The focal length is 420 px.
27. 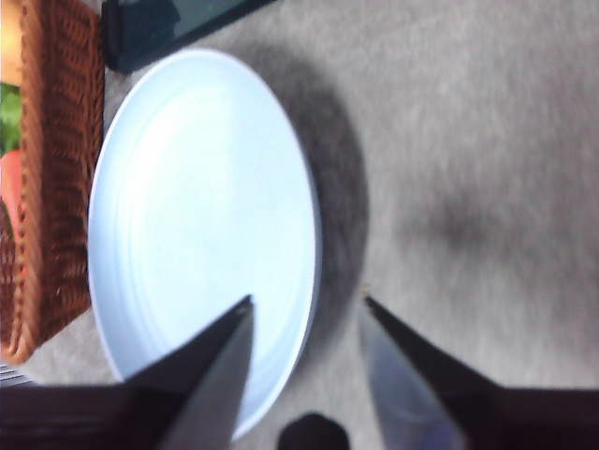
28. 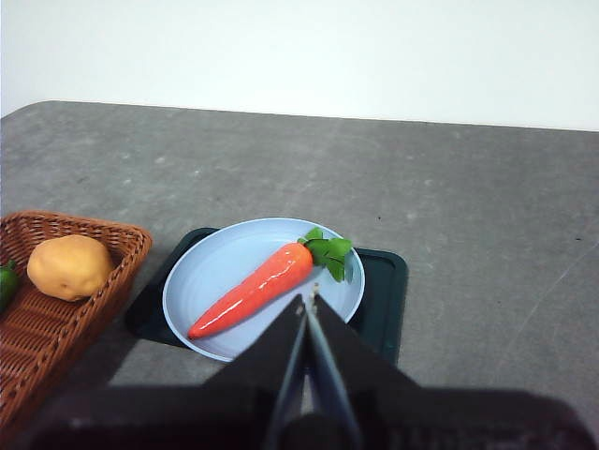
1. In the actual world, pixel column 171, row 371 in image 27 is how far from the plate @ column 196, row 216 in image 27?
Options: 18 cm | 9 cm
18 cm
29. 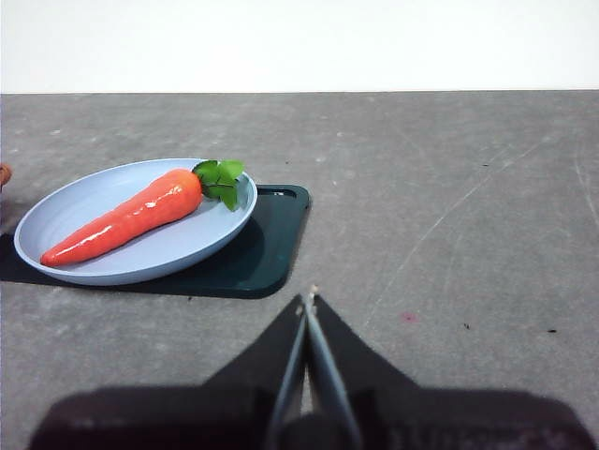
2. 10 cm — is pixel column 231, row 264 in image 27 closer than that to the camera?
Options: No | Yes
No
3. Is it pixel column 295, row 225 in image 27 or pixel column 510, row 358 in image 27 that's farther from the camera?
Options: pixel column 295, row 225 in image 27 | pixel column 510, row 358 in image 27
pixel column 295, row 225 in image 27
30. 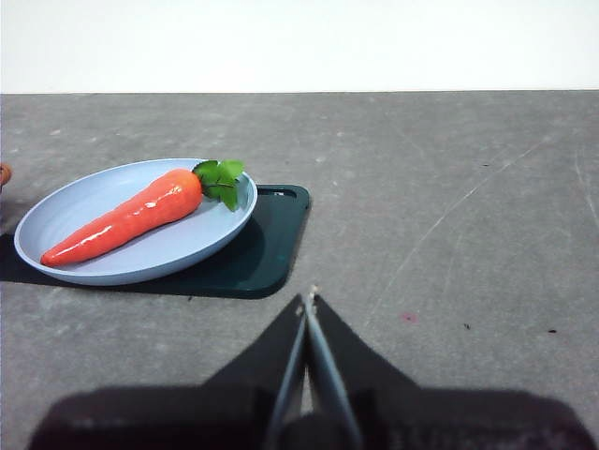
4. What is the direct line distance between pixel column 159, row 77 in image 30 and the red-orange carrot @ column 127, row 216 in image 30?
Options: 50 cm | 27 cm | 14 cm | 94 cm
50 cm
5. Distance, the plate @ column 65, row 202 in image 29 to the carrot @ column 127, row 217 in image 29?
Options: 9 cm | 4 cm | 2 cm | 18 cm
9 cm
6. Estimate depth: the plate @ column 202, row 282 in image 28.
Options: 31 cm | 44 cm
44 cm
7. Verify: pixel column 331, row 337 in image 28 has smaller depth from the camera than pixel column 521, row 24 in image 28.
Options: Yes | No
Yes
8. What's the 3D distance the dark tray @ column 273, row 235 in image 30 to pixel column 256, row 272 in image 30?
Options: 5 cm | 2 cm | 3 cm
5 cm
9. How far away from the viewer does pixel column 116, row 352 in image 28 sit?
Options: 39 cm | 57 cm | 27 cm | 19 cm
39 cm
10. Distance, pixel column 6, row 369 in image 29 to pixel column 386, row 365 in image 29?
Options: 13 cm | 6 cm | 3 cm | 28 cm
28 cm
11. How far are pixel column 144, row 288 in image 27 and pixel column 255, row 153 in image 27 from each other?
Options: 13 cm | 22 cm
13 cm
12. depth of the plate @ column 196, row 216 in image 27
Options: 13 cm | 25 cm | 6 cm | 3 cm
25 cm
